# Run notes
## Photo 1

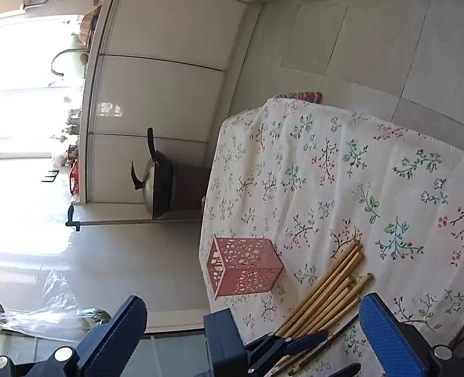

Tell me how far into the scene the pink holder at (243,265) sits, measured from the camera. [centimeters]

roughly 37.9 centimeters

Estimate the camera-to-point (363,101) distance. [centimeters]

roughly 58.6 centimeters

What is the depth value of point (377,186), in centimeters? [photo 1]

roughly 25.1 centimeters

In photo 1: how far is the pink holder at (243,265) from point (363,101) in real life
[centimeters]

roughly 50.8 centimeters

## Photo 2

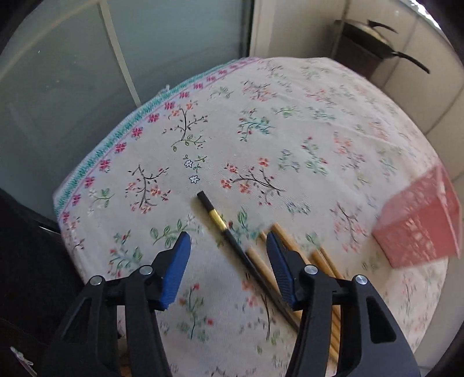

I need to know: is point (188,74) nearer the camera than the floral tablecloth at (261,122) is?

no

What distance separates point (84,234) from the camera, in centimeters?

roughly 14.7 centimeters

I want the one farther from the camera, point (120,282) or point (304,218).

point (304,218)

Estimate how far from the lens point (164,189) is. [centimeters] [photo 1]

roughly 116.5 centimeters

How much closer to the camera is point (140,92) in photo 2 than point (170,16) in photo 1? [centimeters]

83.6 centimeters

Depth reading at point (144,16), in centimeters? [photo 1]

roughly 101.6 centimeters

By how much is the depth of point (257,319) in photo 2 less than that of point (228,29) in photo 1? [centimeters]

105.6 centimeters

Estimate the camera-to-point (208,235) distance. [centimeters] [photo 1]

roughly 73.7 centimeters

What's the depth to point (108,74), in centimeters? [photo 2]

roughly 15.9 centimeters

